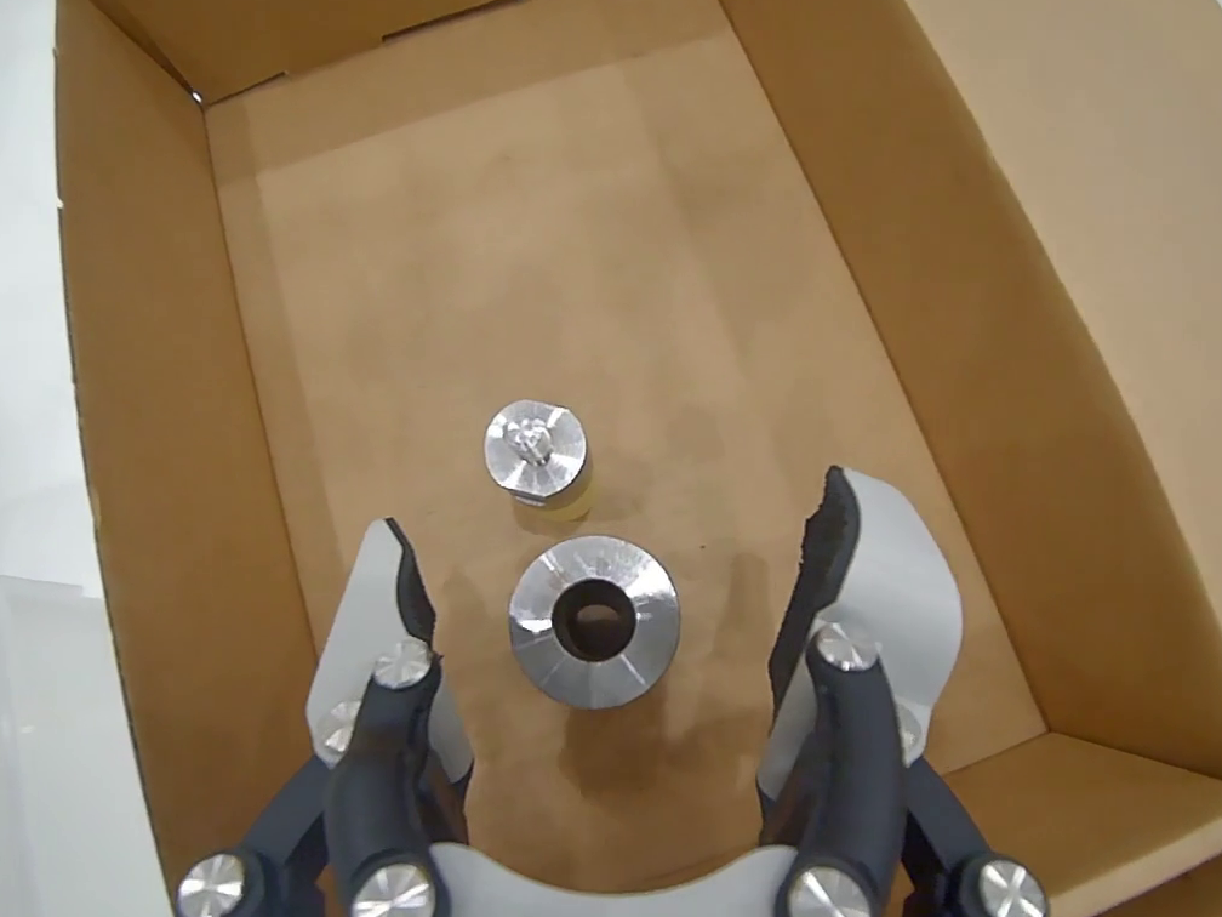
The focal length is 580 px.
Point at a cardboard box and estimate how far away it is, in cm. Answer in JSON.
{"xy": [952, 199], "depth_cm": 14.1}
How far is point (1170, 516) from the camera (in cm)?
11.2
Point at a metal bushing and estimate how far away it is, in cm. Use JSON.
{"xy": [537, 443], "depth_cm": 13.6}
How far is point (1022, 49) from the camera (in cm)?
15.0
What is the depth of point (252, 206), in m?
0.203
